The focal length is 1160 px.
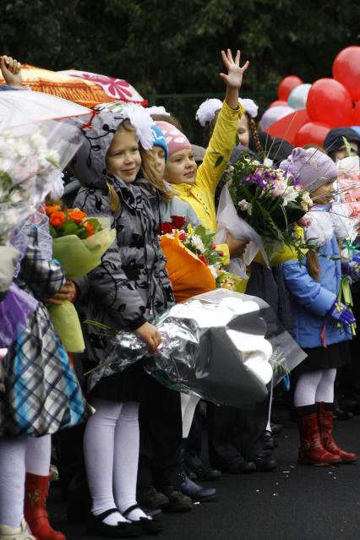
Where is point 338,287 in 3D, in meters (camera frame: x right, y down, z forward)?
(0.97, 0.11, 7.10)

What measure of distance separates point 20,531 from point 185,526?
3.83ft

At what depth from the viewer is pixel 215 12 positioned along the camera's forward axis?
1812 centimetres

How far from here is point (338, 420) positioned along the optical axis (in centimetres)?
863

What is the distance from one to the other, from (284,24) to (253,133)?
1222 cm

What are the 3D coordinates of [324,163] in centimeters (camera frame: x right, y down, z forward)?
(83, -62, 672)

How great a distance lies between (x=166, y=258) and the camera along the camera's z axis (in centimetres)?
545

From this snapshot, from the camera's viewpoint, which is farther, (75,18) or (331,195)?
(75,18)

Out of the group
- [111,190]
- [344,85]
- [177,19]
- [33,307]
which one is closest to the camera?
[33,307]

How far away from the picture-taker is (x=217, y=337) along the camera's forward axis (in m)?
5.11

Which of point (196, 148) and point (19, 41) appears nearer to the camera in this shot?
point (196, 148)

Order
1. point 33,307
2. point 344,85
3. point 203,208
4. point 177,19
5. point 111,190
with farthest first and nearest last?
point 177,19 > point 344,85 > point 203,208 > point 111,190 > point 33,307

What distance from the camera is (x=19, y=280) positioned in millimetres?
4469

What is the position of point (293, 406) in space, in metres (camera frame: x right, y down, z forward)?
(0.85, 1.02, 8.70)

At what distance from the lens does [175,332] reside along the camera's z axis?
5129 mm

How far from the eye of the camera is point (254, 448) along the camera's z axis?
693cm

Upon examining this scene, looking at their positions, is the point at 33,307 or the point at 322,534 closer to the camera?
the point at 33,307

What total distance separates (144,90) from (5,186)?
14.8 meters

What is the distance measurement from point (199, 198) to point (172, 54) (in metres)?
13.2

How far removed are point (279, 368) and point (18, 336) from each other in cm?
177

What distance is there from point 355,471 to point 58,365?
2.79 m

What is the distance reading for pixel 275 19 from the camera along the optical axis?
64.5ft

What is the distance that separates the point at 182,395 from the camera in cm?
575
